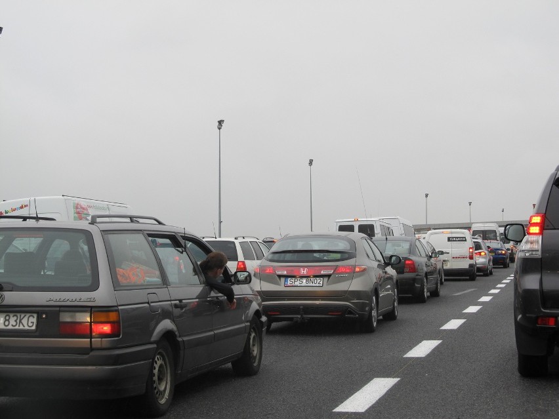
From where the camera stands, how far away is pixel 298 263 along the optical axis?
41.1ft

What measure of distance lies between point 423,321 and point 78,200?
31.5 feet

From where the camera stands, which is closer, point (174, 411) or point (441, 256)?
point (174, 411)

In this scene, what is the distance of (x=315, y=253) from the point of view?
41.4 ft

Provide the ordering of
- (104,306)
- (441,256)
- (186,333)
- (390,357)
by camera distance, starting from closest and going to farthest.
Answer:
(104,306) → (186,333) → (390,357) → (441,256)

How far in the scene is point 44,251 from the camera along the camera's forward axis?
6.15 metres

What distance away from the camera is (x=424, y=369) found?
888cm

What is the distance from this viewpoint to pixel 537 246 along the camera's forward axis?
739 centimetres

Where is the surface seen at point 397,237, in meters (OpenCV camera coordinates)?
(2.73, 0.65, 20.30)

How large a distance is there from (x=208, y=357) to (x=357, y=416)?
156 cm

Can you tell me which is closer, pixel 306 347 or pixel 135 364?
pixel 135 364

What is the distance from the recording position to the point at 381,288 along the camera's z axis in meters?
13.3

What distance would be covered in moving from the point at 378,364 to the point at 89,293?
13.9 feet

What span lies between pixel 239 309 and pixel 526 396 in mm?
2713

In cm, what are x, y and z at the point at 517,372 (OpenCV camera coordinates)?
(229, 156, 847)

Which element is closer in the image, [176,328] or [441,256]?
[176,328]

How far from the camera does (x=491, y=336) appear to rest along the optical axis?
39.4ft

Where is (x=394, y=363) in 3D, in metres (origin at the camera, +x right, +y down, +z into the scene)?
(1.22, 1.64, 9.35)

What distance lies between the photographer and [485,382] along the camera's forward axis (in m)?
7.97

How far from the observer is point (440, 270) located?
24422mm

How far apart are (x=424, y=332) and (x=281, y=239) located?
8.18 feet

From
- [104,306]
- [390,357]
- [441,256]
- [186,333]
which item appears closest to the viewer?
[104,306]

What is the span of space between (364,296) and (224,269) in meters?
4.31
